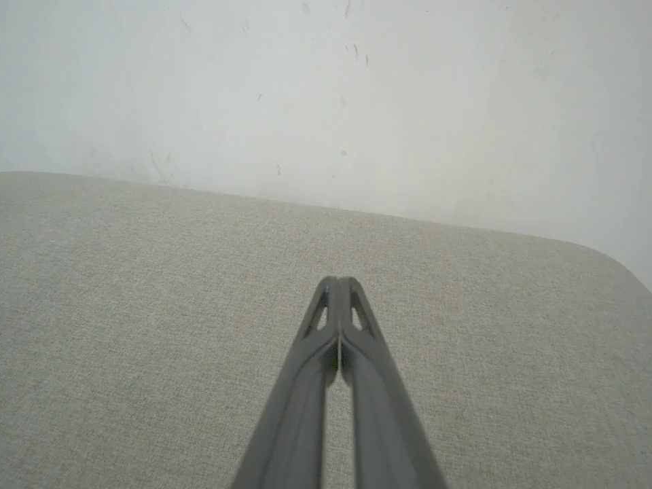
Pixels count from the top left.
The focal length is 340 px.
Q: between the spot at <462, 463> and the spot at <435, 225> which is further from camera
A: The spot at <435, 225>.
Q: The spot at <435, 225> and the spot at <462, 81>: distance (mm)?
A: 233 millimeters.
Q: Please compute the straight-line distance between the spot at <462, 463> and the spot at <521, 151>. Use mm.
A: 506 millimeters.
